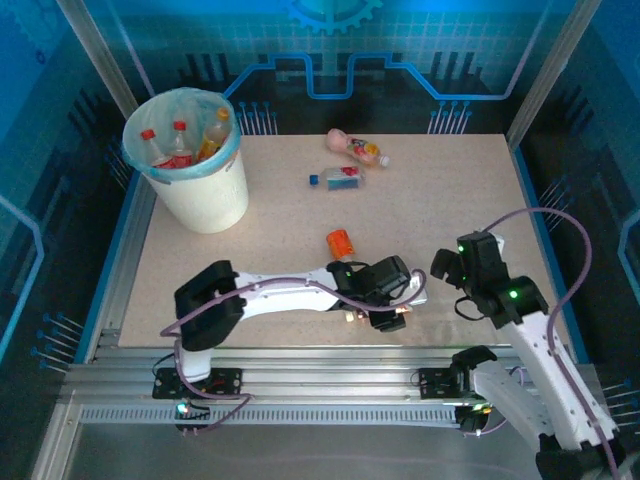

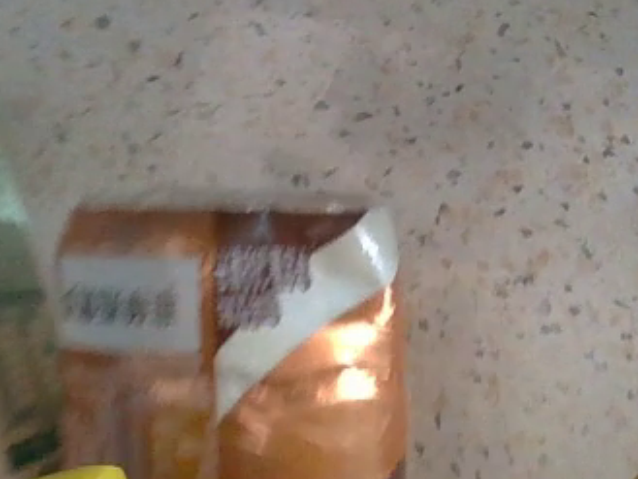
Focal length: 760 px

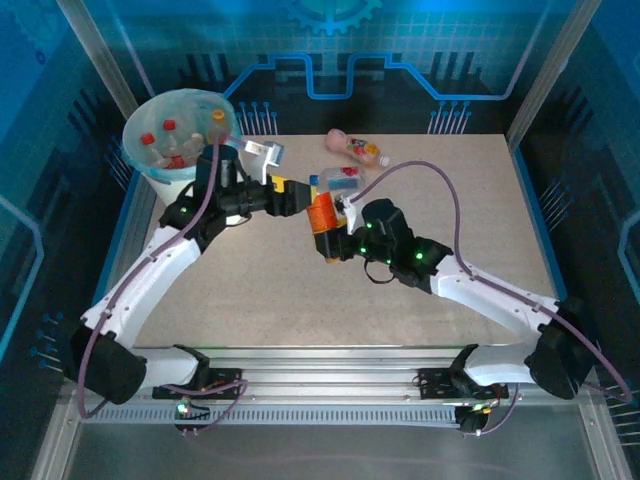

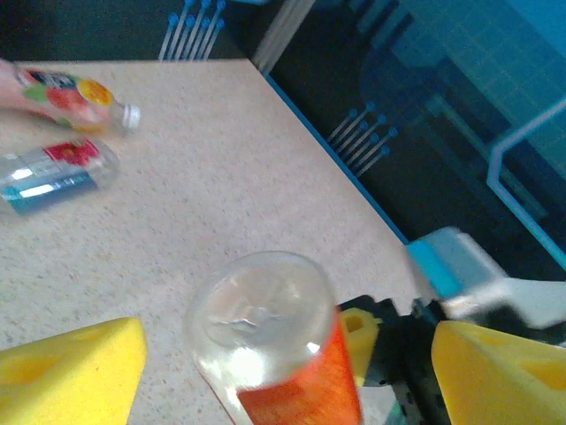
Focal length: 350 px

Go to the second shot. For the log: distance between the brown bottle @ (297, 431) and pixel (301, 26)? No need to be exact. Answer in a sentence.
The distance separating the brown bottle @ (297, 431) and pixel (301, 26) is roughly 103 mm.
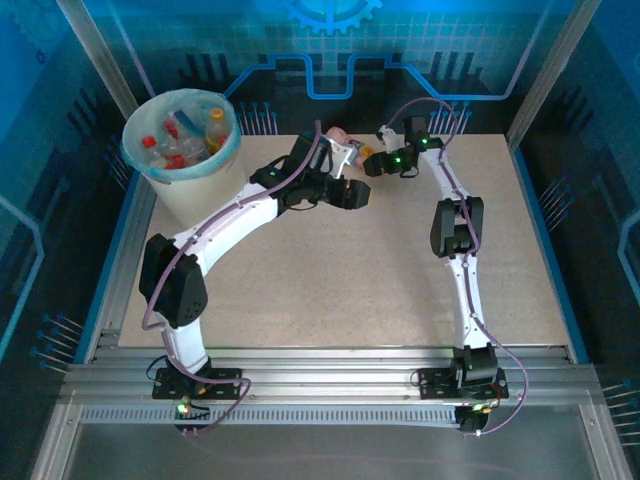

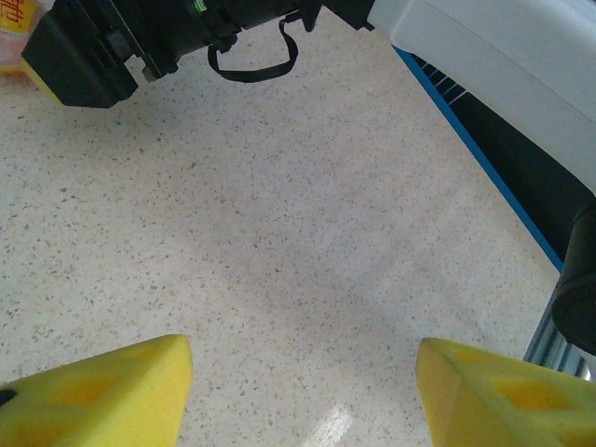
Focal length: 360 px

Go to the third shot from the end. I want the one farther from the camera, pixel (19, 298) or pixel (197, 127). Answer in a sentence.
Seen from the camera, of pixel (19, 298) and pixel (197, 127) the further one is pixel (197, 127).
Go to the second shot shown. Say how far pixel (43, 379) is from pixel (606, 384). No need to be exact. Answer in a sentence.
Going straight from pixel (43, 379) to pixel (606, 384) covers 115 mm.
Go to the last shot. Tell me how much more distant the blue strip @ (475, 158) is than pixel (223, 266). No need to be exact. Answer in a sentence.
Depth-wise, the blue strip @ (475, 158) exceeds pixel (223, 266) by 245 mm.
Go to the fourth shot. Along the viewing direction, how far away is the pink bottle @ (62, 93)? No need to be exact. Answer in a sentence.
The camera sees the pink bottle @ (62, 93) at a depth of 411 mm.
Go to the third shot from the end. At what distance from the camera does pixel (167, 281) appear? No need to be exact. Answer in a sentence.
The z-distance from the camera to pixel (167, 281) is 419 mm.
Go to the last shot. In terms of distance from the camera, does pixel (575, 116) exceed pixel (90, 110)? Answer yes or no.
no
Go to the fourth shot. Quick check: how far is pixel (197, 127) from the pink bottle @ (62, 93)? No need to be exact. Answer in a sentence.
Going straight from pixel (197, 127) to the pink bottle @ (62, 93) covers 224 mm.
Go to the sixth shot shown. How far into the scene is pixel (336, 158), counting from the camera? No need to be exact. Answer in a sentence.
Pixel (336, 158) sits 430 mm from the camera.
